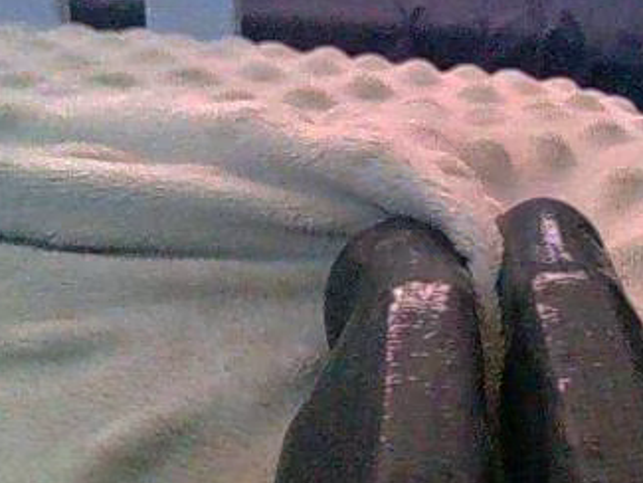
Measured from the camera, is the surface at (515, 274) farther than the surface at (91, 337)? Return a boolean. false
Is it the case that the surface at (479, 220) is closer to the camera than the surface at (181, 2)? Return a boolean. true
Is the surface at (372, 341) nearer to the camera than the surface at (274, 167), or the other way round? surface at (372, 341)
the depth at the surface at (642, 8) (centimetres)? 81.6
Compute the norm of the vector from the surface at (91, 337) to the surface at (274, 167). In centimetres, please. 3.2
Length of the straight line joining the surface at (515, 274) and the surface at (372, 341) (centimetres)? 2.0
